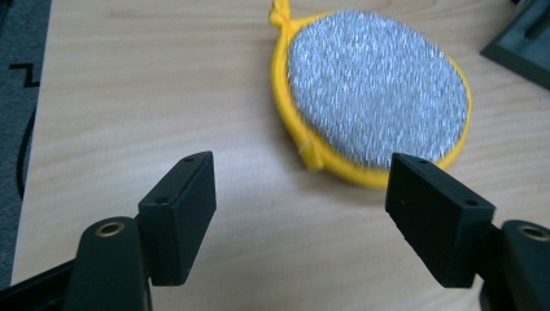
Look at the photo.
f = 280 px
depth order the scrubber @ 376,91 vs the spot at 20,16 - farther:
The spot at 20,16.
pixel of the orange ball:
Not visible.
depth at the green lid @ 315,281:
Not in this picture.
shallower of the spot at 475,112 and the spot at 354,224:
The spot at 354,224.
